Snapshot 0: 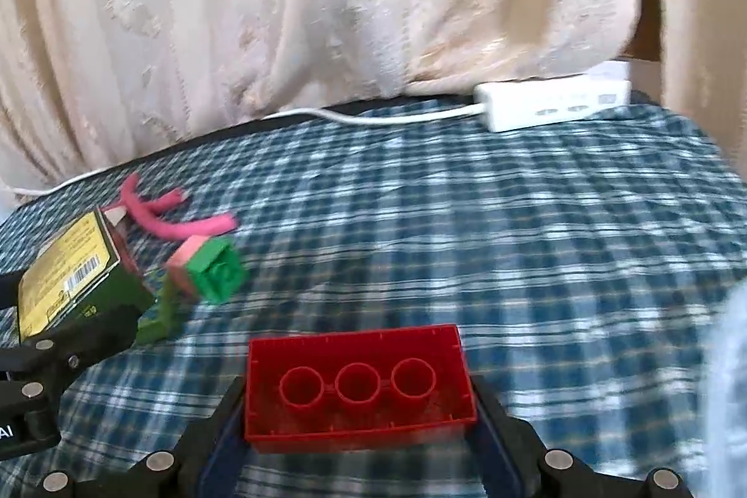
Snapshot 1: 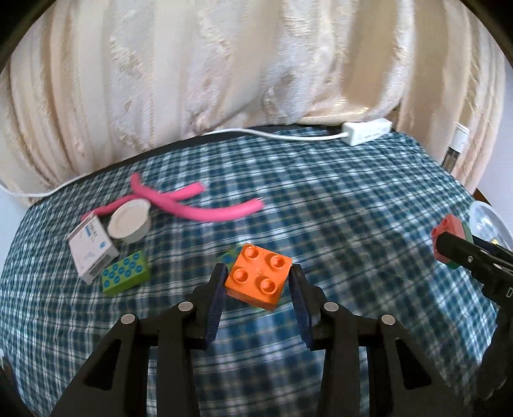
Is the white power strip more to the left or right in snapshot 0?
Right.
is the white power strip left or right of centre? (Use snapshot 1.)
Right.
